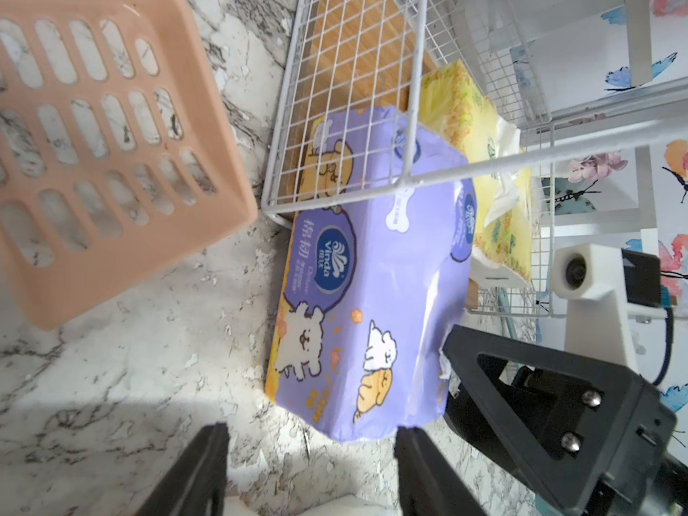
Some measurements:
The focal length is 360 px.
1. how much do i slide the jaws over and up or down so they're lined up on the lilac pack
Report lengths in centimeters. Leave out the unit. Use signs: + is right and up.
[+2.8, +1.5]
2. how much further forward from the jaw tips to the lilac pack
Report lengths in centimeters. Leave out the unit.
6.8
